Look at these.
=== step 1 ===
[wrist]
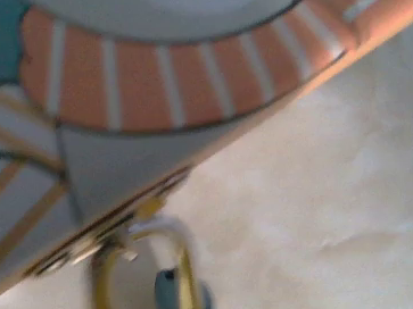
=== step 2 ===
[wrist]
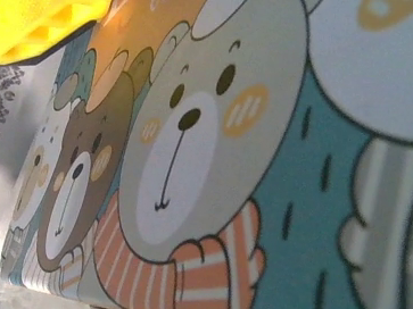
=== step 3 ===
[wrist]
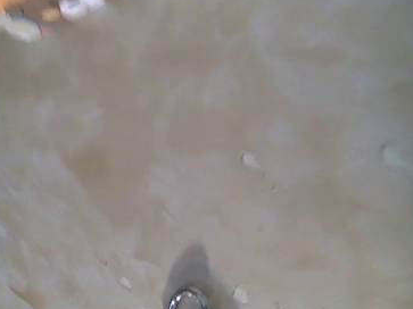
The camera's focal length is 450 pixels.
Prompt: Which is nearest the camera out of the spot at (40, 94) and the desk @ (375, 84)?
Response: The desk @ (375, 84).

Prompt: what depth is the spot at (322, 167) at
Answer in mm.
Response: 172mm.

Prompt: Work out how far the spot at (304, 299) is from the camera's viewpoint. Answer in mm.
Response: 172mm.

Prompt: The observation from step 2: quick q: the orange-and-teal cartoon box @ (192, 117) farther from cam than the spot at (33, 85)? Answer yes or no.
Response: No.

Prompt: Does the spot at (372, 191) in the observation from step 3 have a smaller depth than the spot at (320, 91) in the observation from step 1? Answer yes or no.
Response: No.

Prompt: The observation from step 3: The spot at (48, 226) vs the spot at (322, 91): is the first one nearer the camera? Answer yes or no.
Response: No.

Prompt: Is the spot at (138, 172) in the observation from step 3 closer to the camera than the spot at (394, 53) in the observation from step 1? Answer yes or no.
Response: No.

